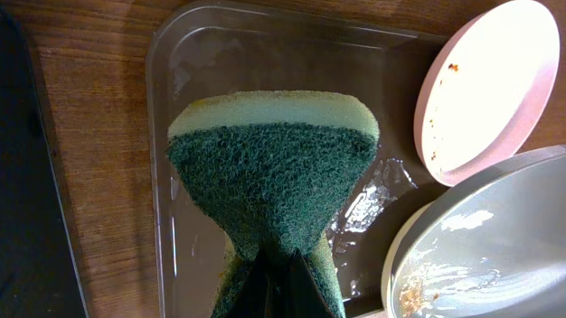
<question>camera distance: point (549, 53) less than point (250, 60)? (Y/N)</question>
<answer>N</answer>
<question>Tell me the distance between point (273, 80) and point (250, 60). Use inches.</question>
<answer>about 0.9 inches</answer>
<question>Determine whether point (314, 260) is positioned at a distance of less than 2 inches from the camera. (Y/N)</question>
<answer>N</answer>
<question>Which one's nearer, point (273, 80) or point (216, 129)?</question>
<answer>point (216, 129)</answer>
